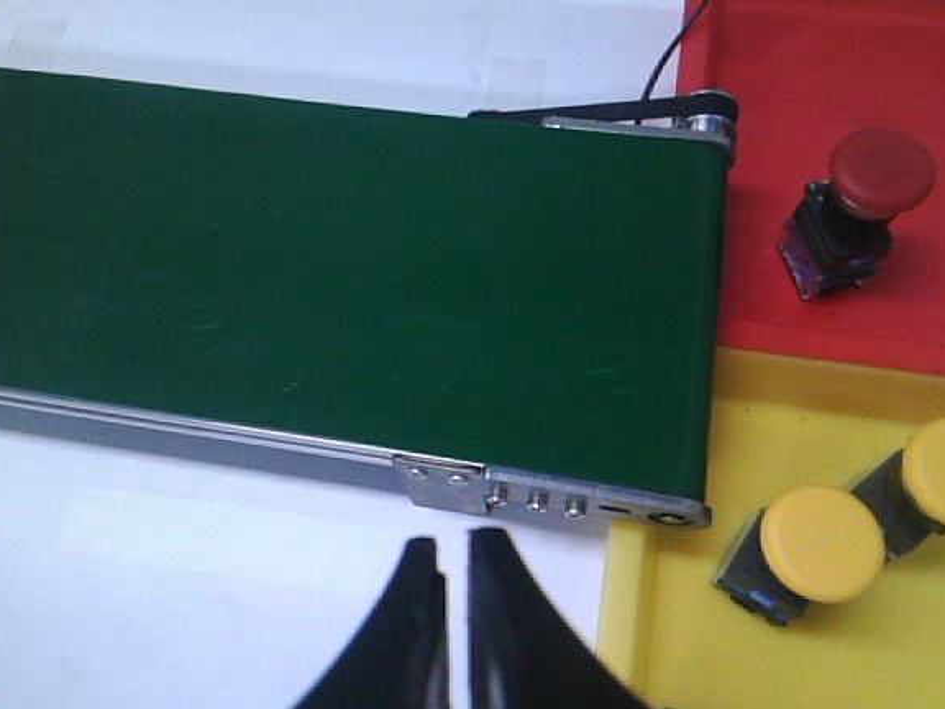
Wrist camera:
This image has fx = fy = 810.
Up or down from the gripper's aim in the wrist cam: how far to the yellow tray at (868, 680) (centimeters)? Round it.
15 cm down
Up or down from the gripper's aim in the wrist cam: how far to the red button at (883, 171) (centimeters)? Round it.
3 cm up
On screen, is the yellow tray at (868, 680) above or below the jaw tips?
below
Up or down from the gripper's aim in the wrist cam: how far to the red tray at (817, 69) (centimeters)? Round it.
7 cm up
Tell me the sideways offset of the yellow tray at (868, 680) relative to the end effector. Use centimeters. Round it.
16 cm to the right
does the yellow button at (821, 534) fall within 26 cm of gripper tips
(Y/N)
Y
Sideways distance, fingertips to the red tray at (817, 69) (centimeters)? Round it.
19 cm to the right
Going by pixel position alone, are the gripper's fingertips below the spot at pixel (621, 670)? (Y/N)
N
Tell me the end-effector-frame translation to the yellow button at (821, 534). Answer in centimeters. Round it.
12 cm to the right / 7 cm down / 14 cm forward
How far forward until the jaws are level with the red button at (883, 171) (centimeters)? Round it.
~23 cm
